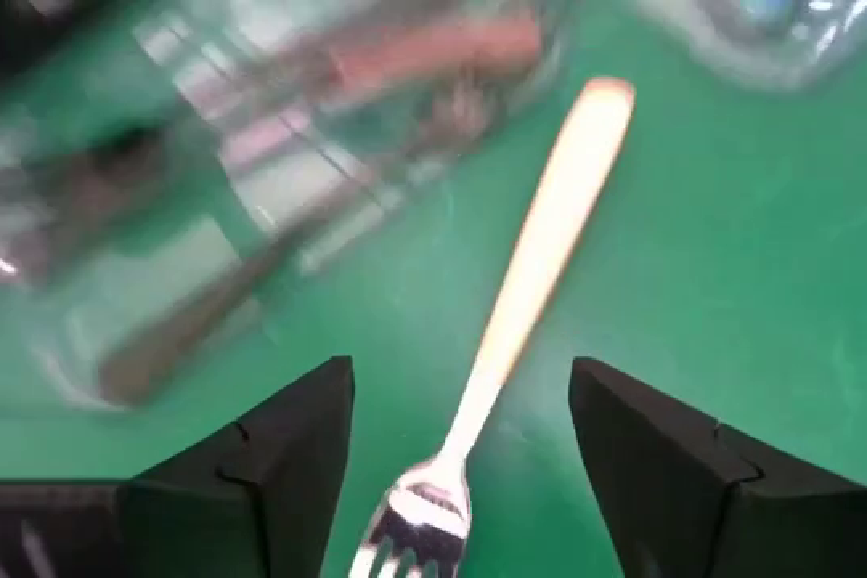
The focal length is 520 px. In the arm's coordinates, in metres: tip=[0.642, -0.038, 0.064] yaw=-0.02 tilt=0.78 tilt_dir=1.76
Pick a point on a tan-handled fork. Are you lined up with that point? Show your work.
Tan-handled fork: at (525, 305)
Spot straight below the gripper: (480, 419)
Gap right in the image ≈ 0.015 m
Gap up in the image ≈ 0.033 m
Image right, in the arm's axes = (cos(yaw), sin(yaw)) = (cos(-0.02), sin(-0.02)) = (1.000, -0.020)
Image up, in the arm's axes = (-sin(yaw), cos(yaw)) = (0.020, 1.000)
Move = gap right × image right + gap up × image up = 0.015 × (1.000, -0.020) + 0.033 × (0.020, 1.000) = (0.016, 0.033) m
New position = tip + move = (0.642, -0.038) + (0.016, 0.033) = (0.658, -0.005) m
Distance to move = √(0.016² + 0.033²) = 0.037 m
Lined up (within 0.02 m)? 0.037 ≥ 0.02, so no
